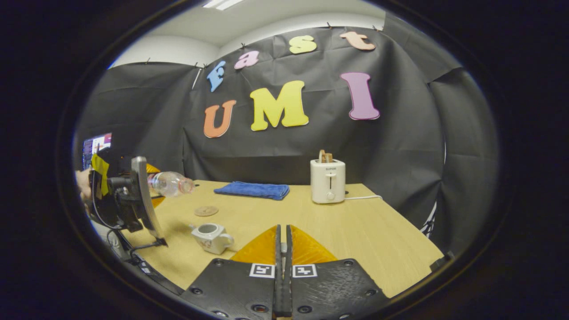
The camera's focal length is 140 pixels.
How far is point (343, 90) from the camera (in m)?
0.576
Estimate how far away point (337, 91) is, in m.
0.595
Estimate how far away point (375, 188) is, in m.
0.614
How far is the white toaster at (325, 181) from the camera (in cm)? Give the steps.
True size ~ 12.4 cm
Opposite edges: (310, 181), (345, 181)
Size in the image = 345 - 310 = 35 px
Distance from the camera = focal length * true size / size in the image = 140 * 12.4 / 35 = 49.6 cm
